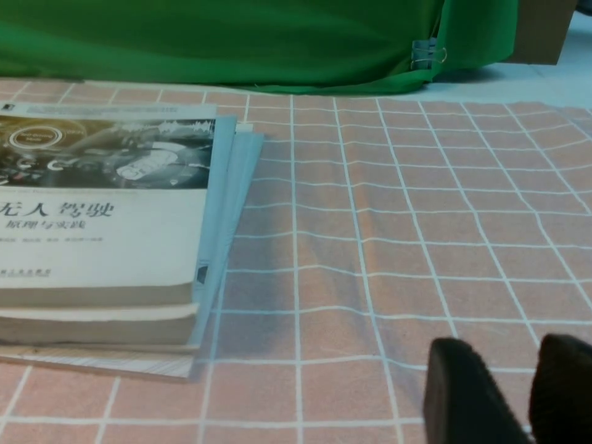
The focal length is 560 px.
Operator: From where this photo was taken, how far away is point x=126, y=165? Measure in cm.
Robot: 35.7 cm.
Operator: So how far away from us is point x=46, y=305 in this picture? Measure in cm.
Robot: 26.7 cm.
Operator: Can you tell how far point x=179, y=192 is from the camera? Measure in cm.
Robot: 33.2 cm.
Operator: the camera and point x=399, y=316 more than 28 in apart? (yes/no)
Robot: No.
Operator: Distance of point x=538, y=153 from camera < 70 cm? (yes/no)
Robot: Yes.
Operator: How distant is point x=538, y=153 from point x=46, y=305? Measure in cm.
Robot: 42.1 cm.
